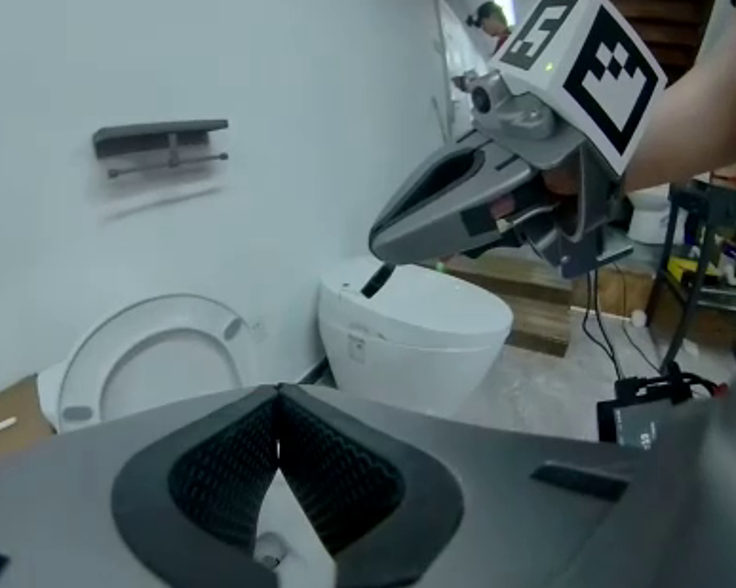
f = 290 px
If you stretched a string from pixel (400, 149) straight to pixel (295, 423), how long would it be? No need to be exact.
Roughly 180 centimeters in a straight line.
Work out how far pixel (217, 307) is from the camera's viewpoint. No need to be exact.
44 centimeters, roughly.
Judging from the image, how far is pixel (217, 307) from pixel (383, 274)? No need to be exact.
About 75 centimeters, straight-line.
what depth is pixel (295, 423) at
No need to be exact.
Roughly 10 centimeters from the viewpoint.
